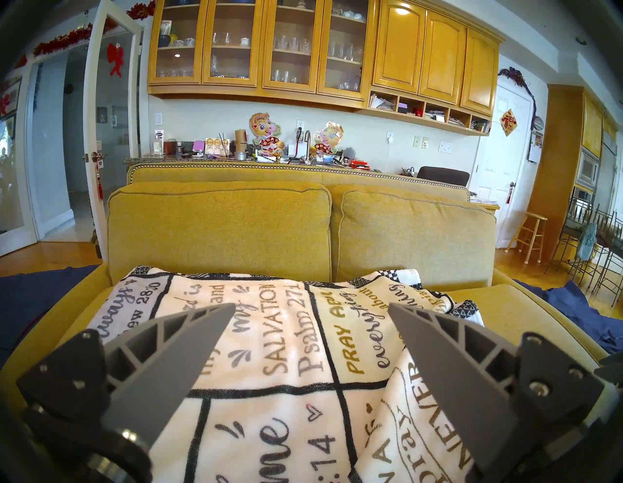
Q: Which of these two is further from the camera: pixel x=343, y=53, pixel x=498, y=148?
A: pixel x=498, y=148
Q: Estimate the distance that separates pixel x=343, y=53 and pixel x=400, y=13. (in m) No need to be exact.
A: 0.6
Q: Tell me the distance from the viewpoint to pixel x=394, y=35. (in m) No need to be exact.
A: 1.6
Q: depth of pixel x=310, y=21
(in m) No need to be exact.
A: 1.6
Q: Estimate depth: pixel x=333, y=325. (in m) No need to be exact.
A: 0.4
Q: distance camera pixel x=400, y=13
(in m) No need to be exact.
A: 1.6
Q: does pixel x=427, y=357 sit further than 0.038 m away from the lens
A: Yes
